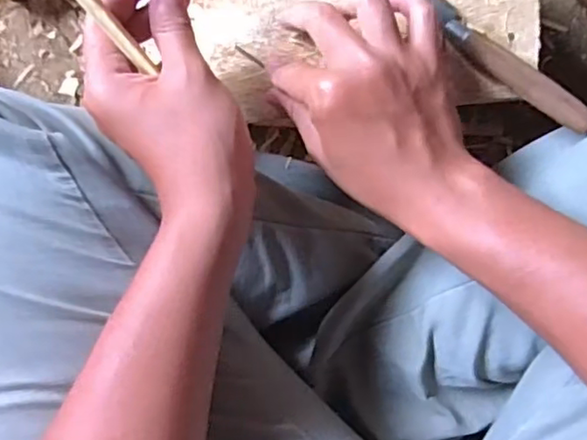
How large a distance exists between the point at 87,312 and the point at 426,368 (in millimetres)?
220

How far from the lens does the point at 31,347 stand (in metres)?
0.33

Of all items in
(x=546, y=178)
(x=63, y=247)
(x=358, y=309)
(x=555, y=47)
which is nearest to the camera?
(x=63, y=247)

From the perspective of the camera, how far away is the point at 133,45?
0.34m

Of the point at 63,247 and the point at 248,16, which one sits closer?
the point at 63,247

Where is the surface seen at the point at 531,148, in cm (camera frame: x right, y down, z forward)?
(16.1, -4.9, 41.5)

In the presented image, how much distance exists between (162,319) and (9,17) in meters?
0.38

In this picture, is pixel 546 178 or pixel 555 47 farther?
pixel 555 47

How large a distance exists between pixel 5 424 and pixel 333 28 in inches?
10.32

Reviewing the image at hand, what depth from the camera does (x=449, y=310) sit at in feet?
1.35

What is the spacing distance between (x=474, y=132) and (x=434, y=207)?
0.23 m

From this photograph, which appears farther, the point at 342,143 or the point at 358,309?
the point at 358,309

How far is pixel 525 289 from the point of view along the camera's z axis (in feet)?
1.02

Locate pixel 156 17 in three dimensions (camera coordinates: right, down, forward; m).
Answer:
(-0.074, -0.111, 0.348)

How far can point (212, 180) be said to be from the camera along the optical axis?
325mm

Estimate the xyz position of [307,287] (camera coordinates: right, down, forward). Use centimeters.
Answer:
(1.1, 4.5, 43.9)

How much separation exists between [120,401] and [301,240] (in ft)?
0.55

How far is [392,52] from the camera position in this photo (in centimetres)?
33.8

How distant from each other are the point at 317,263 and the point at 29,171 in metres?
0.19

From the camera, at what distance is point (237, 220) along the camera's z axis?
13.30 inches

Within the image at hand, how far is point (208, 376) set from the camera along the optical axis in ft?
1.09

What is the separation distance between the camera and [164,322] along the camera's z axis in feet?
1.03

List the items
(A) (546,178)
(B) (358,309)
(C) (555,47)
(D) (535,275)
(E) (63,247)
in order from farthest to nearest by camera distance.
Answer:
1. (C) (555,47)
2. (B) (358,309)
3. (A) (546,178)
4. (E) (63,247)
5. (D) (535,275)
